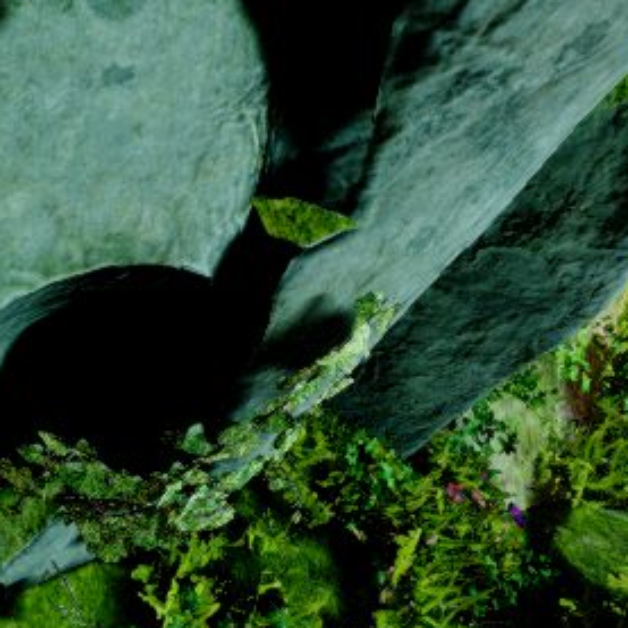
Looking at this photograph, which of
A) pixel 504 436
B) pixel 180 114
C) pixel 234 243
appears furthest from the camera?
pixel 504 436

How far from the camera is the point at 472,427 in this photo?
554cm

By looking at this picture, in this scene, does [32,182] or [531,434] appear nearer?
[32,182]

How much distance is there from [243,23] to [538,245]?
247 centimetres

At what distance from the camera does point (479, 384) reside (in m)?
4.58

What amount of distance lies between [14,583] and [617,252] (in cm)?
331

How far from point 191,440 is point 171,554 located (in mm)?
1089

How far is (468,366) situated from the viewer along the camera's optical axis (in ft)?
14.5

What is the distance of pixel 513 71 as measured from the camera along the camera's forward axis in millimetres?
2024

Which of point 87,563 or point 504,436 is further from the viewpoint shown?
point 504,436

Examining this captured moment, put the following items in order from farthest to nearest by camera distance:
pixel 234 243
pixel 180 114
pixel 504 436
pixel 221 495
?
pixel 504 436 > pixel 221 495 > pixel 234 243 > pixel 180 114

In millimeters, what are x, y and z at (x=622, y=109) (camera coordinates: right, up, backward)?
(1341, 926, -3341)

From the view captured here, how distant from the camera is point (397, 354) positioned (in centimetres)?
427

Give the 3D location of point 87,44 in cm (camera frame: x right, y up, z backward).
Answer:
(-49, 58, -144)

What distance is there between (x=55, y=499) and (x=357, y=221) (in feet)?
6.18

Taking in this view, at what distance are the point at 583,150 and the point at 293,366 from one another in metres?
1.76

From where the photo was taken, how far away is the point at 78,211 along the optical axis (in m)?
1.68

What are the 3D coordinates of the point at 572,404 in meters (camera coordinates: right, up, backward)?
(1.97, -0.65, -6.18)

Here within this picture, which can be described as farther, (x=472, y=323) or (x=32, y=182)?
(x=472, y=323)

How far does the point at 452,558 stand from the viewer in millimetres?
4493

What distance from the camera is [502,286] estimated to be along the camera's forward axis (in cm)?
395

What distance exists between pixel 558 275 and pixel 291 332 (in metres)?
1.98

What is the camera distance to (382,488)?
4.71 metres
